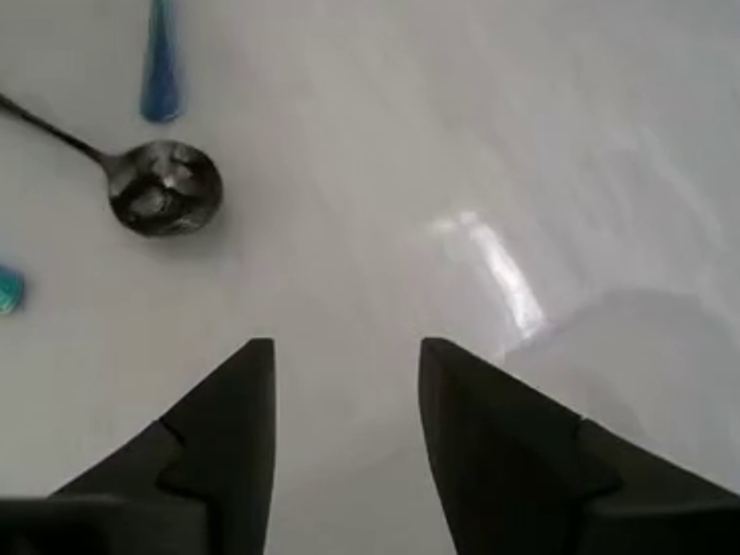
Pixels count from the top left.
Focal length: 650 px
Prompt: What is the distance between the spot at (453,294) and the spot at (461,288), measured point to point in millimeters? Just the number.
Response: 4

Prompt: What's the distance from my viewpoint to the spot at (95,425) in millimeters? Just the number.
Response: 263

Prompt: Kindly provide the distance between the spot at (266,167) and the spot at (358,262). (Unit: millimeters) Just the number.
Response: 60

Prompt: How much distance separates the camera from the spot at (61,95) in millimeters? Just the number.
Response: 302

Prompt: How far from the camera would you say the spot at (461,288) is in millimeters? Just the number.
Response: 266

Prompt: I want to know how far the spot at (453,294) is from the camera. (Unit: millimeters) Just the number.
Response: 266

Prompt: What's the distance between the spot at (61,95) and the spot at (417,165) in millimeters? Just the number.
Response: 177

